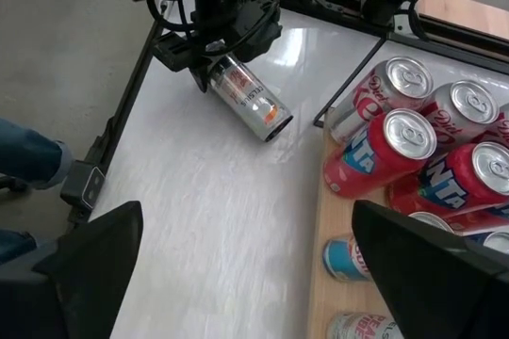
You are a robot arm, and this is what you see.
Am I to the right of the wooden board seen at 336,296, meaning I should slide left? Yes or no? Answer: no
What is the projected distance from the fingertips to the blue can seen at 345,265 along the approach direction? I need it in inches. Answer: 6.1in
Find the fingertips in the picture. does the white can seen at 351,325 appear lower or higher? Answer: lower
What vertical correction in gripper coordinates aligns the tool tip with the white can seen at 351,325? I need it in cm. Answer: 18.7cm down
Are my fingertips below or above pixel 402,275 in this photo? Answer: above
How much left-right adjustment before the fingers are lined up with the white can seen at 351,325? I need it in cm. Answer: 11.8cm to the right
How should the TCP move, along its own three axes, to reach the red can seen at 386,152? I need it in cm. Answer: 14.6cm to the right, 2.7cm down and 17.4cm forward
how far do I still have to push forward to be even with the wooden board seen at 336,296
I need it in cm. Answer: 17.2cm
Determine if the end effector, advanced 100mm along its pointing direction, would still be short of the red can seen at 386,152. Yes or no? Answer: yes
